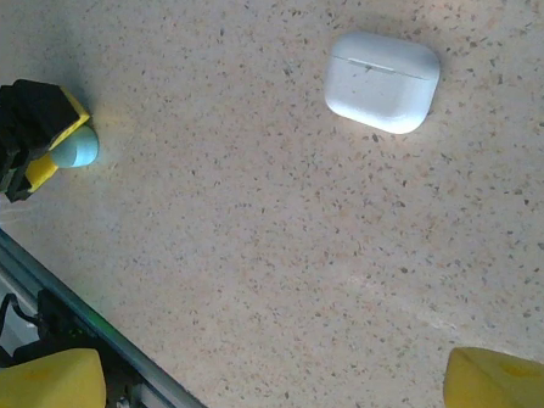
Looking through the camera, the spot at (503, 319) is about 0.23 m away.
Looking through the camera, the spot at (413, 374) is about 0.27 m away.
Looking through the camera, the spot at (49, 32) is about 0.48 m away.
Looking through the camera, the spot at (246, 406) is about 0.37 m away.
